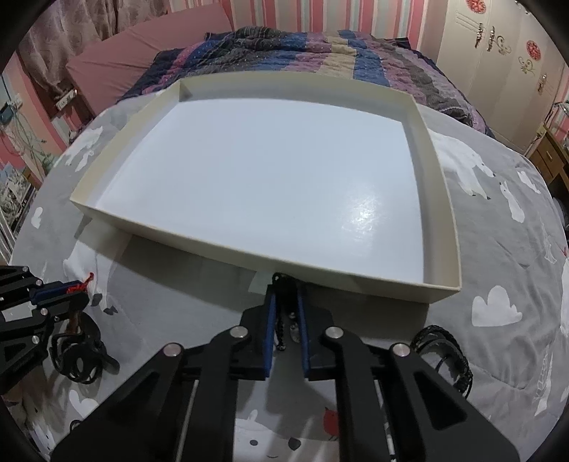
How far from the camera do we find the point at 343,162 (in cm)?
18.3

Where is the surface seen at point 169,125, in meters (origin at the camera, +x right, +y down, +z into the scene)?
(-0.151, -0.141, 0.233)

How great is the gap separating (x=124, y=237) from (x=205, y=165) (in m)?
0.100

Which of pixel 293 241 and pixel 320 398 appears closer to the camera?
pixel 320 398

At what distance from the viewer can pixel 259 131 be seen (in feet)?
0.686

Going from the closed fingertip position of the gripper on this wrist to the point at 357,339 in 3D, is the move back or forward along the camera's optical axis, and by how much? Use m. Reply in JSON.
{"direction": "back", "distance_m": 0.059}

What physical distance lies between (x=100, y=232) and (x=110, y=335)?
0.341ft

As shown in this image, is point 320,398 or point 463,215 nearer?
point 320,398

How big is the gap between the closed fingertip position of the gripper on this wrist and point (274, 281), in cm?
1.4

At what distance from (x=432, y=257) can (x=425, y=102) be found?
877 millimetres

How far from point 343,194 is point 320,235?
41 mm

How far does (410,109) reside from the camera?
0.198m

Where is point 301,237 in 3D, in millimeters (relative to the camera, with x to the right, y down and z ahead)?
(11, 3, 149)

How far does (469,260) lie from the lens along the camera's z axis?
132 mm

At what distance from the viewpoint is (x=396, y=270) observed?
0.133 m

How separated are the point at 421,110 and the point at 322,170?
0.222 meters

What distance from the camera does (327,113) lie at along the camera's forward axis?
0.731 ft

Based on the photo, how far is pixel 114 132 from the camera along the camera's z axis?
0.252 meters

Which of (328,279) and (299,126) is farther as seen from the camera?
(299,126)

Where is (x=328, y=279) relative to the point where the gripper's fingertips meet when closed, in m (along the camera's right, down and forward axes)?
(0.022, -0.012, -0.013)

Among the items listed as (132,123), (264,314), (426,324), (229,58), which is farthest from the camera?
(229,58)

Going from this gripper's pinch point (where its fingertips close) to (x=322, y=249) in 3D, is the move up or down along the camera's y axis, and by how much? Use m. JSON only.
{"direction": "up", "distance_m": 0.026}

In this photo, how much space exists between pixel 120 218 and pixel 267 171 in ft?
0.409

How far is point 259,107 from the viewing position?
0.767 ft

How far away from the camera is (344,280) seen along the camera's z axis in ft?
0.367

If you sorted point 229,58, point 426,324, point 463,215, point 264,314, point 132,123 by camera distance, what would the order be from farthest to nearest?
1. point 229,58
2. point 132,123
3. point 463,215
4. point 426,324
5. point 264,314

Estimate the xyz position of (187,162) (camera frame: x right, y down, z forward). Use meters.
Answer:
(-0.096, -0.070, 0.193)
